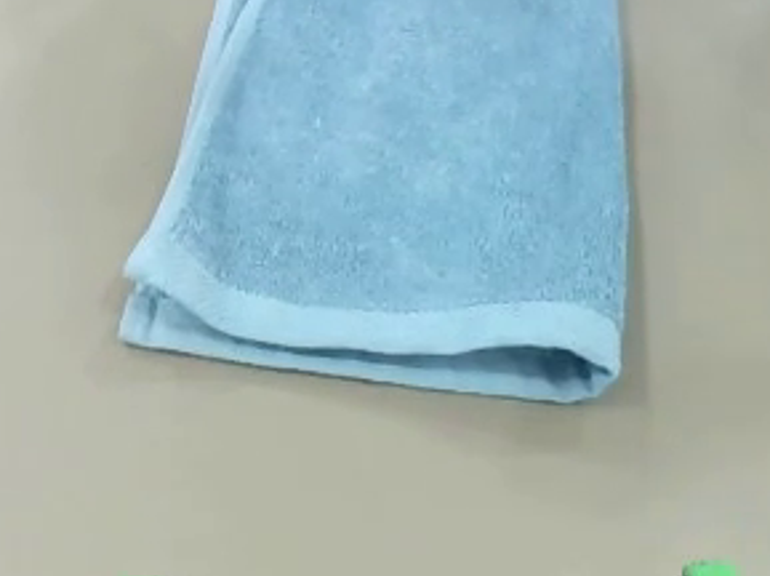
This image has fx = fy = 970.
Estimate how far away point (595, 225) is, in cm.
35.6
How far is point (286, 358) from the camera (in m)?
0.32
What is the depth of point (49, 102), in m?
0.36
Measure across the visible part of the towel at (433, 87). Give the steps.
Actual size ~ 17.5 cm
Edge pixels: (200, 61), (621, 108)
Apparent size = sqrt((621 - 200)**2 + (108 - 61)**2) = 424 px
